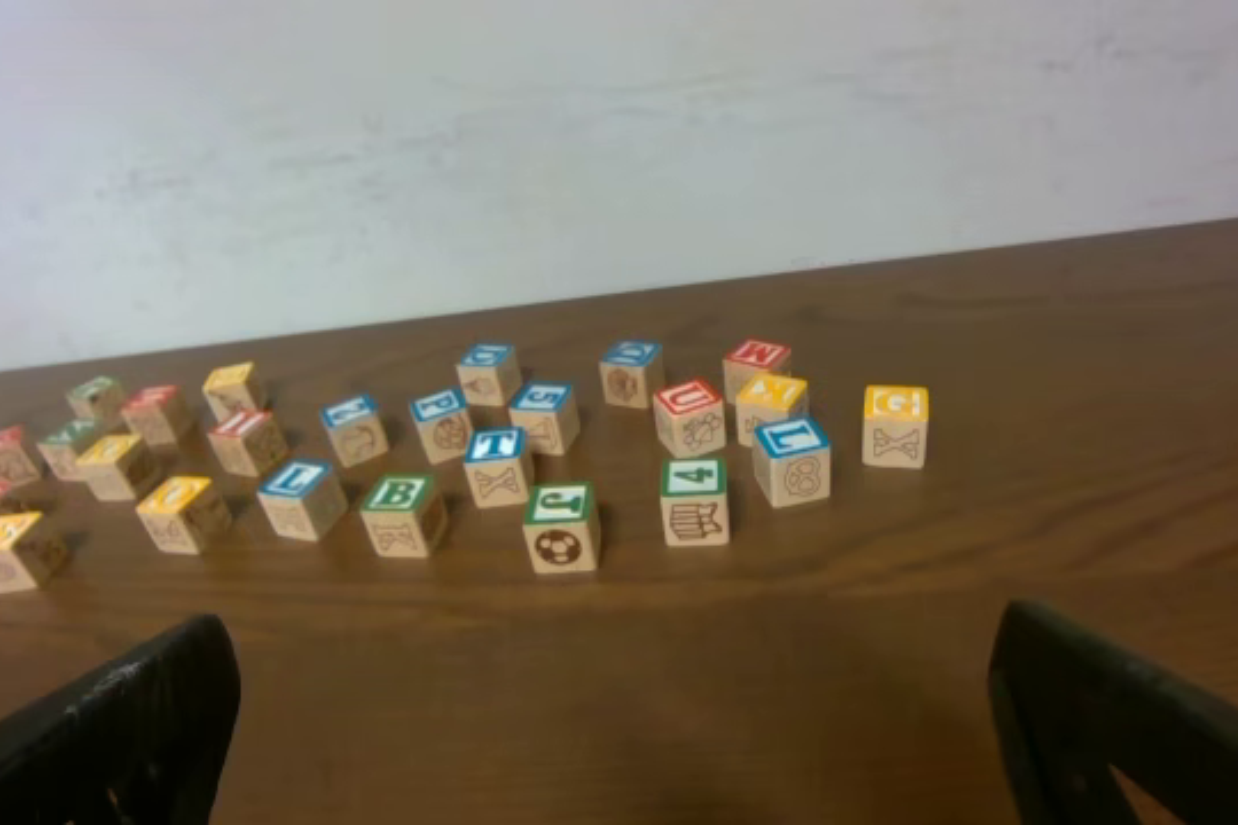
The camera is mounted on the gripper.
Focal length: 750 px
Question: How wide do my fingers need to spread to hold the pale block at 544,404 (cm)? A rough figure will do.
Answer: It measures about 4cm.

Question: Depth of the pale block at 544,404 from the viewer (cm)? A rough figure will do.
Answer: About 42cm.

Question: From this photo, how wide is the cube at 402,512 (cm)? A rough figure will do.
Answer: Around 4cm across.

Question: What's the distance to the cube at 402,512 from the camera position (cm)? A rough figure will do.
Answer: 36cm, roughly.

